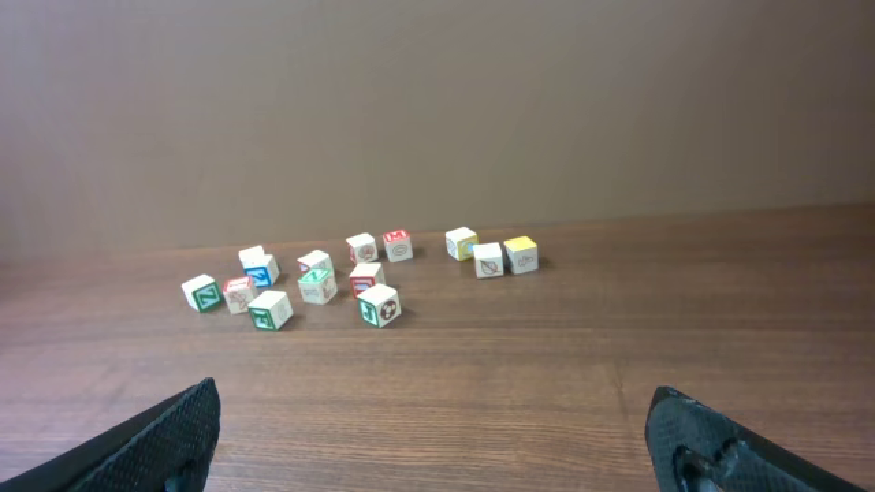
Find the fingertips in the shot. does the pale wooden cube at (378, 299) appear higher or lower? higher
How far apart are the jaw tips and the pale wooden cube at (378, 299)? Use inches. approx. 13.9 inches
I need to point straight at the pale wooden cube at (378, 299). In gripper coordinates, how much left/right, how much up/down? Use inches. left 2.3 inches and down 6.4 inches
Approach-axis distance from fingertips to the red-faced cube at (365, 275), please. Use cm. approx. 35.9 centimetres
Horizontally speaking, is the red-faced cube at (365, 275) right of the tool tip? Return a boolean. false
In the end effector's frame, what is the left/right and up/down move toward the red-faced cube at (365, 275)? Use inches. left 3.0 inches and down 6.4 inches
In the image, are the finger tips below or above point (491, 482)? above
